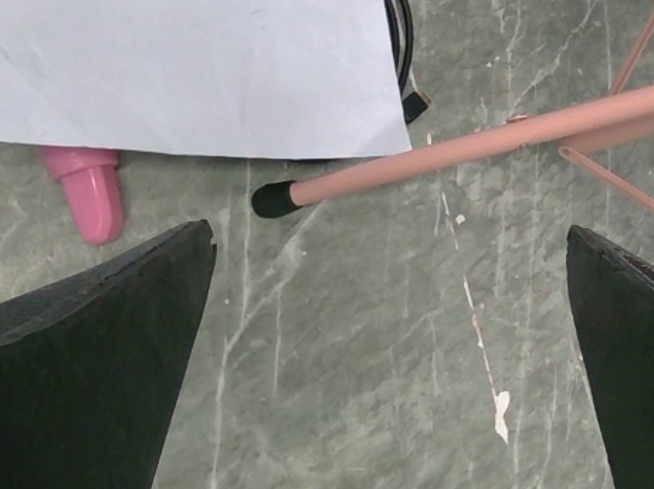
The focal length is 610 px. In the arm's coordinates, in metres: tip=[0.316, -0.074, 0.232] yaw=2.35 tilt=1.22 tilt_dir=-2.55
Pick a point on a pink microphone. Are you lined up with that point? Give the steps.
Pink microphone: at (80, 167)
Spot straight below the gripper: (211, 294)
Gap right in the picture ≈ -0.072 m
Gap up in the picture ≈ 0.053 m
Picture right, in the arm's axes = (cos(yaw), sin(yaw)) = (cos(2.35), sin(2.35)) = (-0.703, 0.711)
Picture up, in the arm's axes = (-sin(yaw), cos(yaw)) = (-0.711, -0.703)
Move = gap right * picture right + gap up * picture up = -0.072 * (-0.703, 0.711) + 0.053 * (-0.711, -0.703) = (0.013, -0.088) m
Goal = tip + move = (0.316, -0.074) + (0.013, -0.088) = (0.329, -0.162) m
Length of the move = sqrt(0.013^2 + (-0.088)^2) = 0.089 m
Lined up (within 0.02 m)? 0.089 >= 0.02, so no
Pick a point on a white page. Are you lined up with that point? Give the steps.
White page: at (189, 23)
Spot straight below the gripper: (211, 294)
Gap right in the picture ≈ -0.033 m
Gap up in the picture ≈ 0.134 m
Picture right, in the arm's axes = (cos(yaw), sin(yaw)) = (cos(2.35), sin(2.35)) = (-0.703, 0.711)
Picture up, in the arm's axes = (-sin(yaw), cos(yaw)) = (-0.711, -0.703)
Move = gap right * picture right + gap up * picture up = -0.033 * (-0.703, 0.711) + 0.134 * (-0.711, -0.703) = (-0.072, -0.118) m
Goal = tip + move = (0.316, -0.074) + (-0.072, -0.118) = (0.244, -0.192) m
Length of the move = sqrt((-0.072)^2 + (-0.118)^2) = 0.138 m
Lined up (within 0.02 m)? 0.138 >= 0.02, so no
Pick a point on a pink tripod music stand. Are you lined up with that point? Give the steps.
Pink tripod music stand: at (619, 118)
Spot straight below the gripper: (211, 294)
Gap right in the picture ≈ 0.141 m
Gap up in the picture ≈ 0.076 m
Picture right, in the arm's axes = (cos(yaw), sin(yaw)) = (cos(2.35), sin(2.35)) = (-0.703, 0.711)
Picture up, in the arm's axes = (-sin(yaw), cos(yaw)) = (-0.711, -0.703)
Move = gap right * picture right + gap up * picture up = 0.141 * (-0.703, 0.711) + 0.076 * (-0.711, -0.703) = (-0.153, 0.047) m
Goal = tip + move = (0.316, -0.074) + (-0.153, 0.047) = (0.163, -0.027) m
Length of the move = sqrt((-0.153)^2 + 0.047^2) = 0.160 m
Lined up (within 0.02 m)? 0.160 >= 0.02, so no
